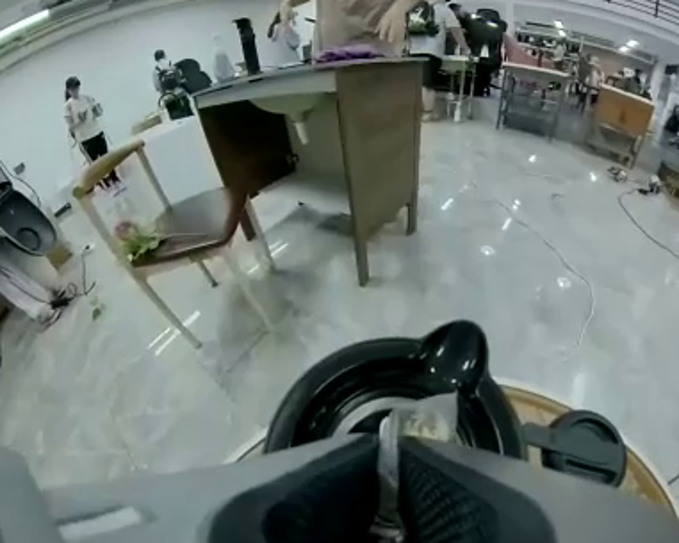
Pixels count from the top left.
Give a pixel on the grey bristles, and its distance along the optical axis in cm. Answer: I can't tell, because I don't see any grey bristles.
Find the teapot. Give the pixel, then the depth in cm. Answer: (310,403), 11 centimeters
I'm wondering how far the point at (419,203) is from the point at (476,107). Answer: 290 centimeters or so.
